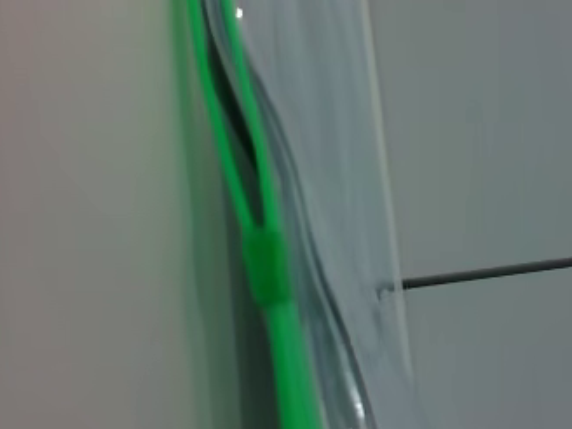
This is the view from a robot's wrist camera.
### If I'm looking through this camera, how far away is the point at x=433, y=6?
18.5 in

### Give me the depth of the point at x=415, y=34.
18.5 in

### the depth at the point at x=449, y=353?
17.2 in

